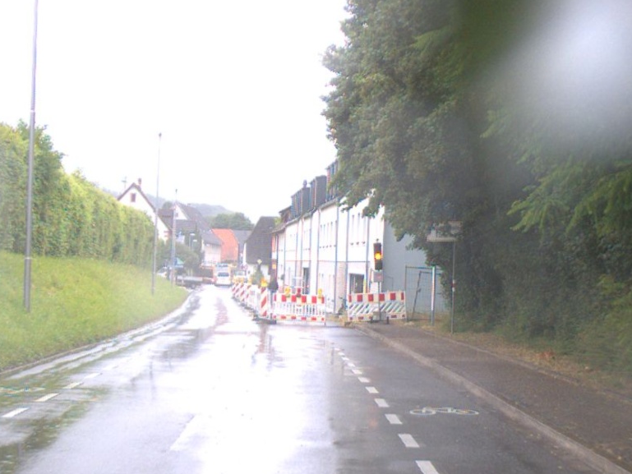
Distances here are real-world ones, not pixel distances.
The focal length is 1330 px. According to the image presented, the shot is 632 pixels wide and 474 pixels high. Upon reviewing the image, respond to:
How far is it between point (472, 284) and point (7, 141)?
1426cm

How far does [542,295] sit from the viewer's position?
92.6 ft

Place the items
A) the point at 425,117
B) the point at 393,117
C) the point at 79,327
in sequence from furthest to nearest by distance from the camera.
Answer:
the point at 79,327
the point at 393,117
the point at 425,117

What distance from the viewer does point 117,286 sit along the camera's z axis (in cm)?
5138

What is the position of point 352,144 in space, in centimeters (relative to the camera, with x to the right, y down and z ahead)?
(106, -250, 3790)

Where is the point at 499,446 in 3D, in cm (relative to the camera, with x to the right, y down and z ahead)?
(169, 184, 1214)

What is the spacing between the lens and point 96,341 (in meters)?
30.9

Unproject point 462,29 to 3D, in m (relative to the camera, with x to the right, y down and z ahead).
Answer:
(1.74, -2.35, 15.76)

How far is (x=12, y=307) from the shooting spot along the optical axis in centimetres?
2702

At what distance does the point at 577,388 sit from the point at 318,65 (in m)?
22.8

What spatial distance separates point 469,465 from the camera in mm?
11120

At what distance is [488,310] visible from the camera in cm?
3737

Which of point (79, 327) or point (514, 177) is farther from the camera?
point (79, 327)

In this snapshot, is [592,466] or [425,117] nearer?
[592,466]

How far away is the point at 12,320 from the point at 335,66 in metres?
16.4

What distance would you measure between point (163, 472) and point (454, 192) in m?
24.3

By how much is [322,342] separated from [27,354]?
2624cm

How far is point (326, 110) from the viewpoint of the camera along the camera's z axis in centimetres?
3839

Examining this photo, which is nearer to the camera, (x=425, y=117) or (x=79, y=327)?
(x=425, y=117)

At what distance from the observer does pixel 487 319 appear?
37.4 m

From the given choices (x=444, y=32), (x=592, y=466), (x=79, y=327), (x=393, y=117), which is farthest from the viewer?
(x=79, y=327)

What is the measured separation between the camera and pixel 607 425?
13117 millimetres

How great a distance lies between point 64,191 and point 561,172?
125ft
